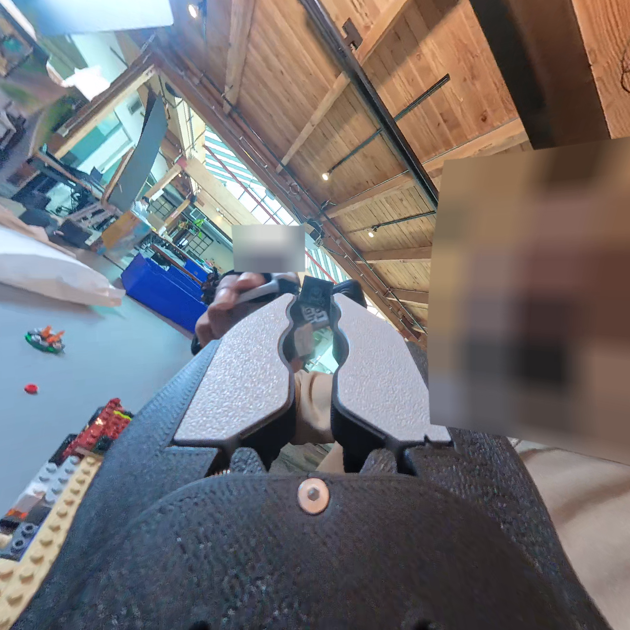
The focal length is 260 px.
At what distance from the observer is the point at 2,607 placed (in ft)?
0.340

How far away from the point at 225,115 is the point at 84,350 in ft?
18.906

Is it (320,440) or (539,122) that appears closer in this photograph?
(320,440)

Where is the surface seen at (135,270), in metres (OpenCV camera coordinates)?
(-0.546, -0.134, 0.801)

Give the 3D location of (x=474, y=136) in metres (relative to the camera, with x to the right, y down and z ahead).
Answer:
(1.491, -1.659, 2.463)

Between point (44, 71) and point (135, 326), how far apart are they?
0.394m

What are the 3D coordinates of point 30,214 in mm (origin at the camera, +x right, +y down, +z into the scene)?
(-664, -235, 617)

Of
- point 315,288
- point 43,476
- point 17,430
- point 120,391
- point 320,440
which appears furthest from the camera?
point 320,440

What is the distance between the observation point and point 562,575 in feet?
0.144

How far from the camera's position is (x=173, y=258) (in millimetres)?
2715

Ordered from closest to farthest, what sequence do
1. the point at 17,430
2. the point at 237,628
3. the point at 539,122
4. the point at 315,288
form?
the point at 237,628 → the point at 315,288 → the point at 17,430 → the point at 539,122

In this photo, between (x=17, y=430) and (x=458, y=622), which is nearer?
(x=458, y=622)

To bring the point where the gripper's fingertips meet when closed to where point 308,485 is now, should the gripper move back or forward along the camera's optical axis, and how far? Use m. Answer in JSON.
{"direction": "back", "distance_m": 0.092}

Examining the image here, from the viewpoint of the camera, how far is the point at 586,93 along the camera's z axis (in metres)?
1.364

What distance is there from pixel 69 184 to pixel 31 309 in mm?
3666

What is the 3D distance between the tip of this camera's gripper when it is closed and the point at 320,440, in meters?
0.334

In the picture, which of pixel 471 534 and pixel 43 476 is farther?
pixel 43 476

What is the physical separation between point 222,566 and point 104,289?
21.41 inches

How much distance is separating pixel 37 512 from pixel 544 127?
2.298m

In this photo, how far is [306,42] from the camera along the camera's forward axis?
286.0 cm

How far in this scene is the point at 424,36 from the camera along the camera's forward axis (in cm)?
212.9

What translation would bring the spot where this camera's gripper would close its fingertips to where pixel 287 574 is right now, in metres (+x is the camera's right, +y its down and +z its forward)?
(-0.004, 0.049, -0.104)

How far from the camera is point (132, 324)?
501mm

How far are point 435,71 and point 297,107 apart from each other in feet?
6.900

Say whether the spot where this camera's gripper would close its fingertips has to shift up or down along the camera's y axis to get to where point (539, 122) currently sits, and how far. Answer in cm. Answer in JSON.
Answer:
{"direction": "up", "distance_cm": 106.8}

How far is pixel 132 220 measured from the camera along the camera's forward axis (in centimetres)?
96.9

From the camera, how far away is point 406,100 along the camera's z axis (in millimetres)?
2633
